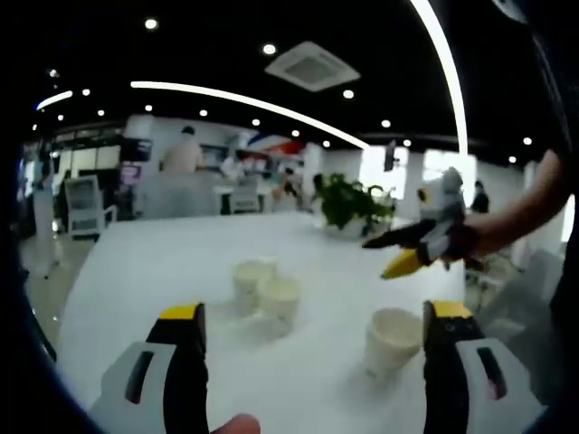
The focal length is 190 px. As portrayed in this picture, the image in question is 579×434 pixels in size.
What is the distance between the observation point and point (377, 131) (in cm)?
485.1

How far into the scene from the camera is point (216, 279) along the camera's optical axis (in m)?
0.411

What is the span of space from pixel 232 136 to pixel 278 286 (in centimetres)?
558.9

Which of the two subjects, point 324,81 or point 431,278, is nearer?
point 431,278

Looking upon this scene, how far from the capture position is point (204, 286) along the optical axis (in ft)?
1.223

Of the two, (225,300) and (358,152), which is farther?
(358,152)

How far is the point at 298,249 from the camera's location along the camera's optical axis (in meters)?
0.707

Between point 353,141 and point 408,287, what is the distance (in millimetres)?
5850

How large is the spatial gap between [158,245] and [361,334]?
0.664 meters

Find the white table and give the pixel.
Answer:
[137,263]

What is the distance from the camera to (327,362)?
0.228m

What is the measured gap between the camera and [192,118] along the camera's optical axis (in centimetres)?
382.7

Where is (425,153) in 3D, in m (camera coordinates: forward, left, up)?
(4.566, -3.344, 1.983)

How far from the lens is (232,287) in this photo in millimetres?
394

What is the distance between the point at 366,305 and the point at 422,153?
5.723 meters

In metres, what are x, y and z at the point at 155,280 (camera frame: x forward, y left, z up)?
(0.331, 0.363, -0.138)

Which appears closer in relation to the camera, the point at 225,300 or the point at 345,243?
the point at 225,300

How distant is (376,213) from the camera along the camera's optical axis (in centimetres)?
82.8
